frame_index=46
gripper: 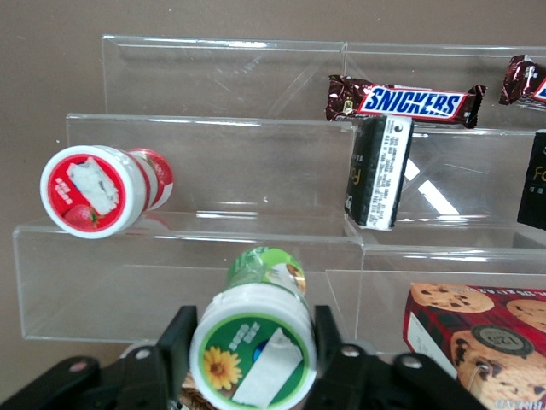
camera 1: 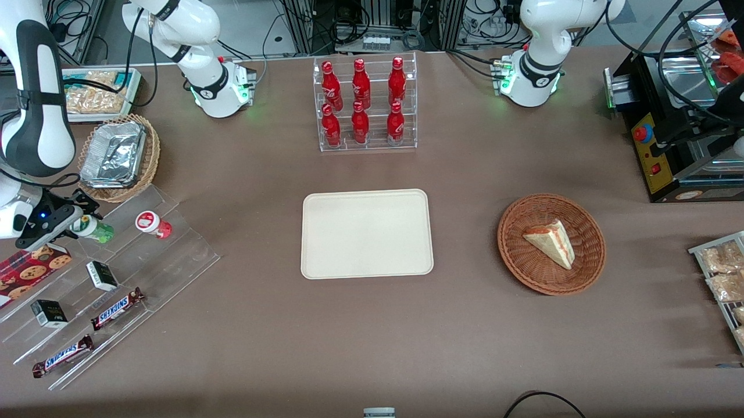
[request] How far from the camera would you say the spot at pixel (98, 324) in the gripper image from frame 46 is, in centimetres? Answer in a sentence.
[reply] The camera is separated from the spot at pixel (98, 324) in the gripper image from frame 46 by 22.8 centimeters.
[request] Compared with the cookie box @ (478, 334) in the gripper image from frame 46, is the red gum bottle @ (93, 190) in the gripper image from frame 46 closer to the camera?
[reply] no
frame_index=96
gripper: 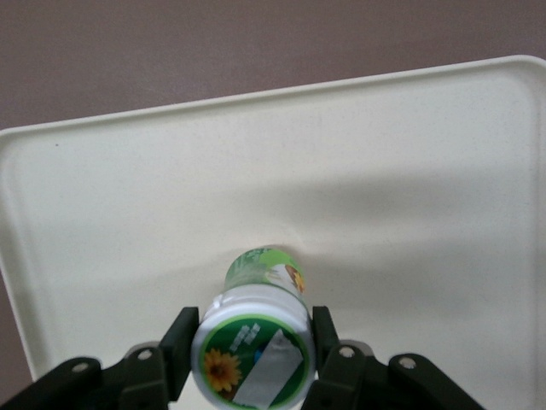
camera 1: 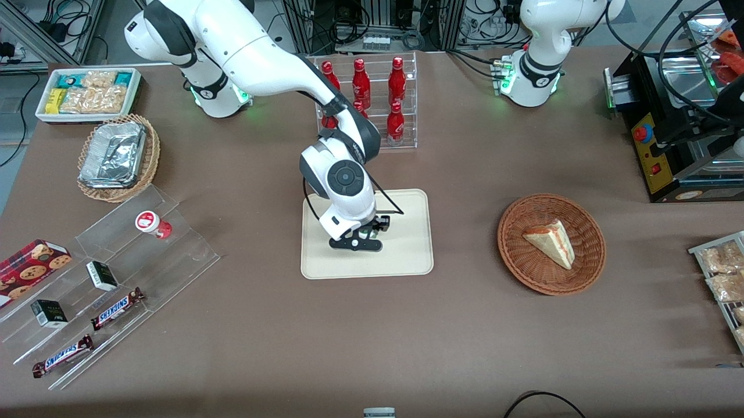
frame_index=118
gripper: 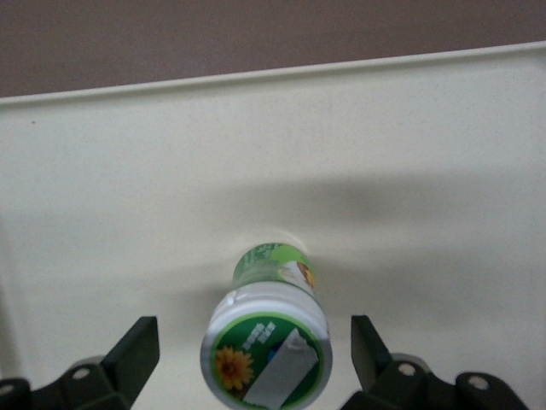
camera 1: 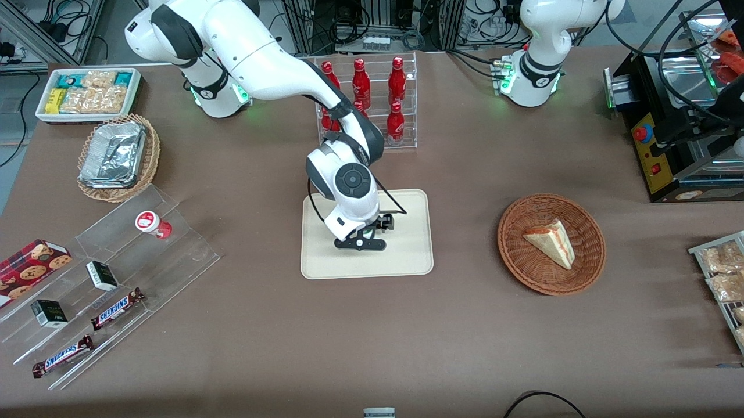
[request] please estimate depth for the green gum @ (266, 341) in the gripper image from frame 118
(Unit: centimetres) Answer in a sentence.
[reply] The range from the camera to the green gum @ (266, 341) in the gripper image from frame 118 is 13.1 centimeters.
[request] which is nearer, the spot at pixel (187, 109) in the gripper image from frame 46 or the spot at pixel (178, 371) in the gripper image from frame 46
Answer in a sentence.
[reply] Between the spot at pixel (187, 109) in the gripper image from frame 46 and the spot at pixel (178, 371) in the gripper image from frame 46, the one that comes first in depth is the spot at pixel (178, 371) in the gripper image from frame 46.
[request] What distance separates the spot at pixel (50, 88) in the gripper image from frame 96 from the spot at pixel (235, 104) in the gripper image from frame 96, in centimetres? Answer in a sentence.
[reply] The distance from the spot at pixel (50, 88) in the gripper image from frame 96 to the spot at pixel (235, 104) in the gripper image from frame 96 is 12.1 centimeters.
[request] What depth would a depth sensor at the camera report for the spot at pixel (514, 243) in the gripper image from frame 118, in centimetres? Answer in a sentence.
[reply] Looking through the camera, the spot at pixel (514, 243) in the gripper image from frame 118 is about 20.7 centimeters away.
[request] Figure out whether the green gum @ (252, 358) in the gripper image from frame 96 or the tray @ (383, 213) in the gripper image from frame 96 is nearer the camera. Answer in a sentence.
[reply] Of the two, the tray @ (383, 213) in the gripper image from frame 96 and the green gum @ (252, 358) in the gripper image from frame 96, the one nearest the camera is the green gum.
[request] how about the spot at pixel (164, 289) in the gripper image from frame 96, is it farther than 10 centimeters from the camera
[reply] yes
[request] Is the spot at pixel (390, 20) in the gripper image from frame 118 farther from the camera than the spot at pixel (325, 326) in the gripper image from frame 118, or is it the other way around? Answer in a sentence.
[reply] Between the spot at pixel (390, 20) in the gripper image from frame 118 and the spot at pixel (325, 326) in the gripper image from frame 118, the one lying at greater depth is the spot at pixel (390, 20) in the gripper image from frame 118.
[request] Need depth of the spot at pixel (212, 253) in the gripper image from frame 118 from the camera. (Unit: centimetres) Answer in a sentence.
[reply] Along the camera's viewing axis, the spot at pixel (212, 253) in the gripper image from frame 118 is 21.4 centimeters out.
